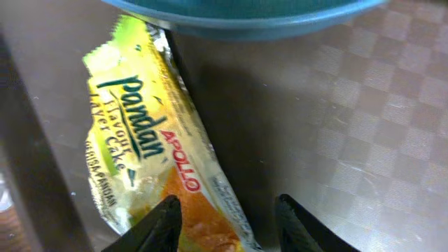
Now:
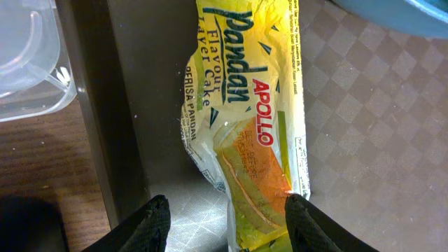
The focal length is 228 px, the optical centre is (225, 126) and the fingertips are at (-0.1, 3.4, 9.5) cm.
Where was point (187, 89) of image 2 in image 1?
[89, 161]
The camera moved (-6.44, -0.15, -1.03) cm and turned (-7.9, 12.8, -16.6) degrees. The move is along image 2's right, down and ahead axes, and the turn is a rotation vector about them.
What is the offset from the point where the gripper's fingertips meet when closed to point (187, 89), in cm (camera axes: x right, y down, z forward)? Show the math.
Same point in image 1: (89, 161)
Lens distortion: small
With the camera's turn undone = (89, 161) rotated by (7.9, -12.8, 16.6) degrees = (8, 77)
Parallax in x = 8 - 187 = -179 px
Pixels from centre = 8 - 225 = -217 px
Depth = (focal length * move right - pixels from centre * move ahead) / parallax = (228 * (-6.44) - (-217) * (-1.03)) / (-179) = (-1468.32 - 223.51) / (-179) = -1691.83 / (-179) = 9.5 cm
Right of the camera = (x - centre x) * depth / focal length = (187 - 225) * 9.5 / 228 = -1.6 cm
Down from the camera = (y - centre y) * depth / focal length = (89 - 126) * 9.5 / 228 = -1.5 cm
From the fingertips = (right, down, depth) - fingertips = (-1.6, -1.5, 9.5) - (-0.1, 3.4, 9.5) = (-1.5, -4.9, 0.0) cm
If I closed now, would that point be between the fingertips? no
